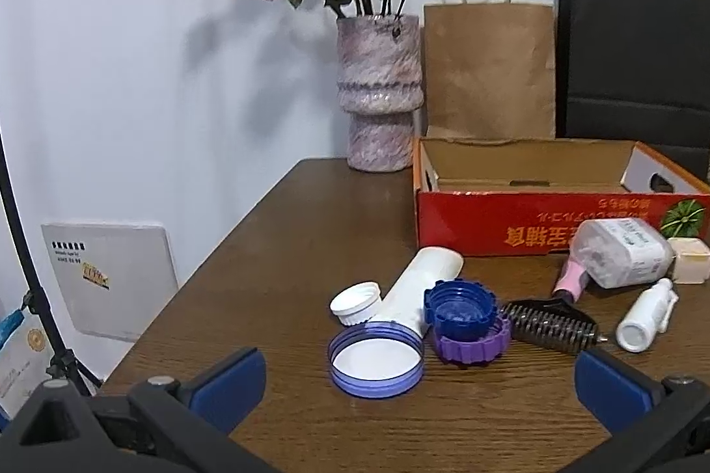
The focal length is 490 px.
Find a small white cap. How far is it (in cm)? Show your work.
Pixel: (353, 303)
Edge pixels: (334, 315), (380, 292)
Span in pixels = sqrt((380 - 334)^2 + (315 - 292)^2) = 51 px
Real span ≈ 4.1 cm
Depth = focal length * real span / span in pixels = 490 * 4.1 / 51 = 39.4 cm
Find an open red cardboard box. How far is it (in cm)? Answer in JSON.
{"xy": [561, 224], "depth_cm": 47.6}
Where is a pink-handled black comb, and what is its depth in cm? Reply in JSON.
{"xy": [547, 317], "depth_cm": 35.8}
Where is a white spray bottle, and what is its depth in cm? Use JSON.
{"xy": [646, 313], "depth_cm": 34.3}
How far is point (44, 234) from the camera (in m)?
0.987
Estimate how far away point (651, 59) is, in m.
0.649
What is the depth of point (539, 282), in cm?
44.8
